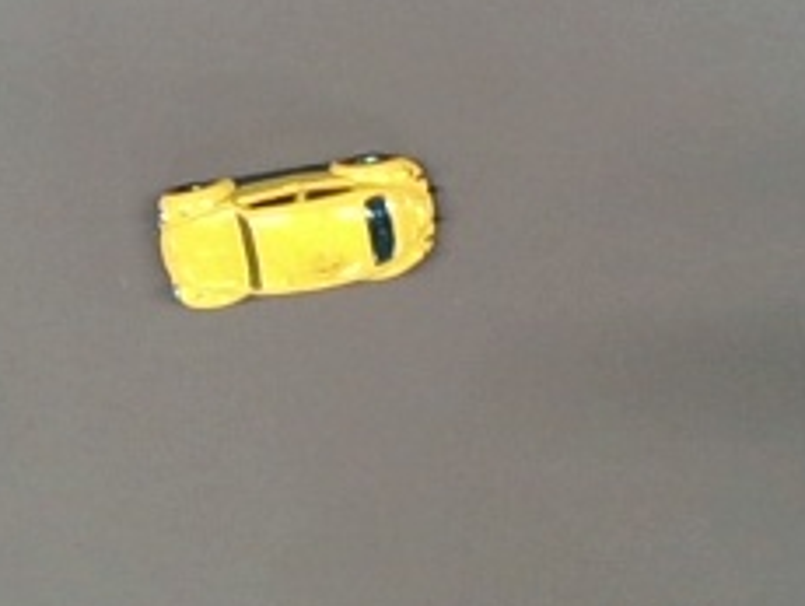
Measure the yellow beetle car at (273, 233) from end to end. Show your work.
Actual size ~ 10.4 cm
Opposite edges: (161, 252), (434, 207)
Apparent size = sqrt((434 - 161)**2 + (252 - 207)**2) = 277 px
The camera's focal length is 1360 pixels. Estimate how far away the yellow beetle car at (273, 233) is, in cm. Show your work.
Depth = focal length * actual size / apparent size = 1360 * 10.4 / 277 = 51.1 cm
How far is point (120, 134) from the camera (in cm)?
52.9
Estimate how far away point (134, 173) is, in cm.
53.2
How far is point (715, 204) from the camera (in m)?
0.53
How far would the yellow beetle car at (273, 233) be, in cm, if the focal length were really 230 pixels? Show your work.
Depth = focal length * actual size / apparent size = 230 * 10.4 / 277 = 8.6 cm
